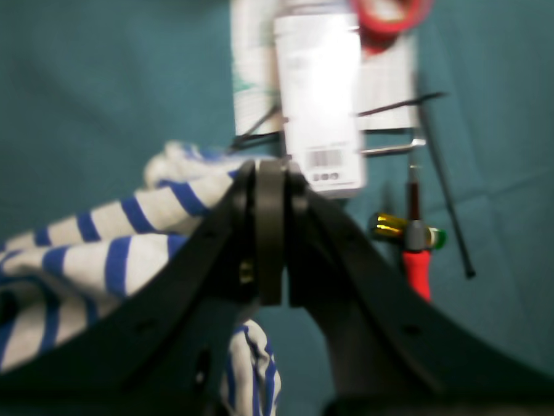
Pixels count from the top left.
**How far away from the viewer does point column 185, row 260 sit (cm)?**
roughly 7 centimetres

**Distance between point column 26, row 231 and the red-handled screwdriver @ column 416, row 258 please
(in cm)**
roughly 24 centimetres

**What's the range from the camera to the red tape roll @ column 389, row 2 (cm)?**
roughly 23 centimetres

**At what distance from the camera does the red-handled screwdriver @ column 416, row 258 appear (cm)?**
roughly 21 centimetres

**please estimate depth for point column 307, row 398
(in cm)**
roughly 22 centimetres

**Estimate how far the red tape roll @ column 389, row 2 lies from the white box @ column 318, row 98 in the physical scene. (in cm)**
roughly 9 centimetres

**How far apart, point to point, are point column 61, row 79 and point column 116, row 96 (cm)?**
roughly 3 centimetres

